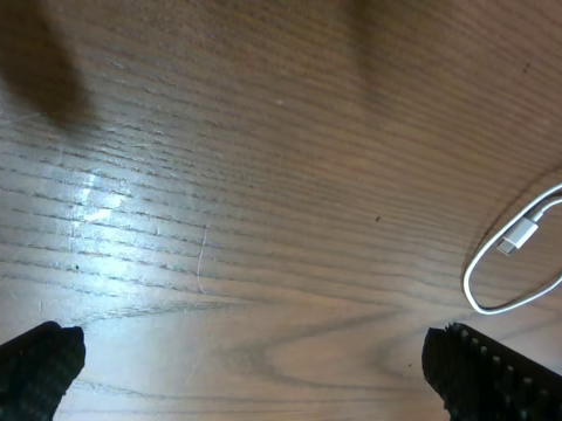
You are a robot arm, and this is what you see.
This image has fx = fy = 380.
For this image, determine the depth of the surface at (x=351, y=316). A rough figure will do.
Somewhere near 23 cm.
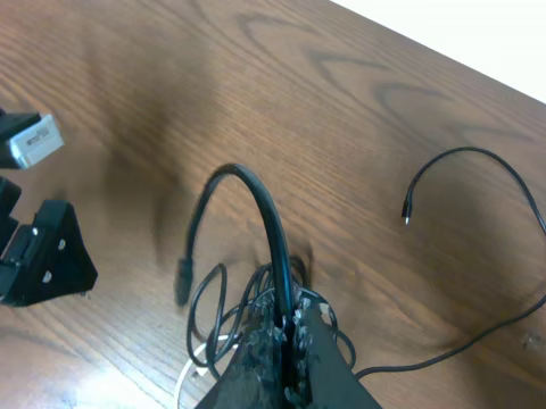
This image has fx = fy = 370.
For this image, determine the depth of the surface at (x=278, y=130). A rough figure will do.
Somewhere near 44 cm.
